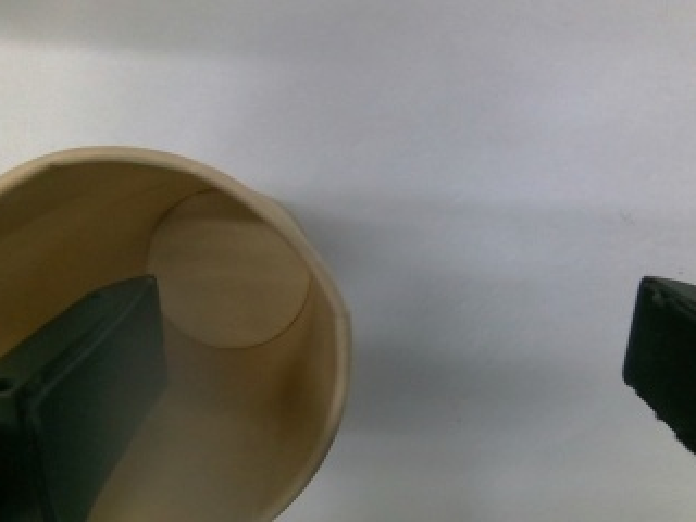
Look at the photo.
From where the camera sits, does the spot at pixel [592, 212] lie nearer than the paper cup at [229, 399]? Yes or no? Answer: No.
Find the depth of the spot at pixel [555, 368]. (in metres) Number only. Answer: 0.170
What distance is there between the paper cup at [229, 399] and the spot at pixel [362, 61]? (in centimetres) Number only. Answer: 10.8
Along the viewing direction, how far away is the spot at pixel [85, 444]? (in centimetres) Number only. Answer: 6.6
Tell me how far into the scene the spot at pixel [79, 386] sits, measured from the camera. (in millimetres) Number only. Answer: 65
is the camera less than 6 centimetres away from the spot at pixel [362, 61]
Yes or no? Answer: No.
